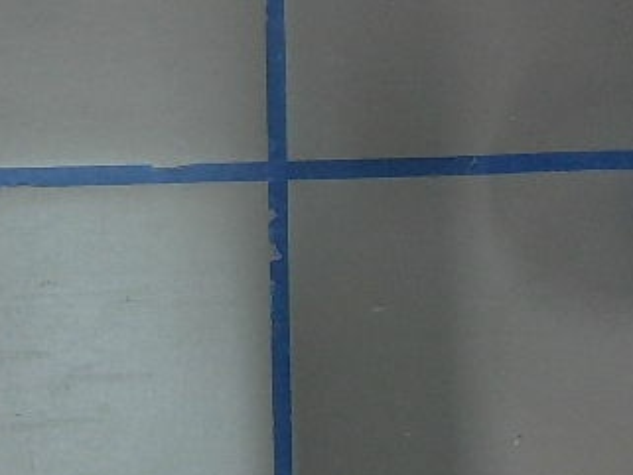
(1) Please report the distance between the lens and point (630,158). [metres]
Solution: Depth: 0.482 m.
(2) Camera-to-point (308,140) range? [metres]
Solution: I'd say 0.466 m.
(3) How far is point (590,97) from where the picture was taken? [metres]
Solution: Looks like 0.475 m.
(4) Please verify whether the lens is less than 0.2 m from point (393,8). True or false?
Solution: False
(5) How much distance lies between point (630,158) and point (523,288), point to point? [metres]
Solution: Straight line: 0.087 m.
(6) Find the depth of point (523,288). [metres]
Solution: 0.486 m from the camera.
